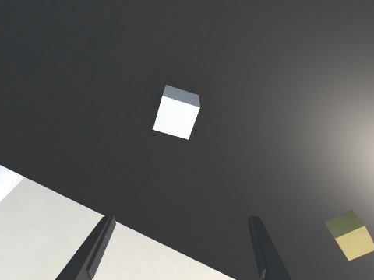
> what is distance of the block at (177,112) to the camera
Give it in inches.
Around 7.7 inches.
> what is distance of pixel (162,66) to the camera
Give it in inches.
Around 8.2 inches.
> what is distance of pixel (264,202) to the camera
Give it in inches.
Around 11.2 inches.
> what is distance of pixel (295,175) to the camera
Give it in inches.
Around 10.4 inches.
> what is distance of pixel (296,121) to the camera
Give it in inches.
Around 9.1 inches.
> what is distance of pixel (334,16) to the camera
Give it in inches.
Around 7.3 inches.
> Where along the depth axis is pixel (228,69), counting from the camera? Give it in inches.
Approximately 8.2 inches.
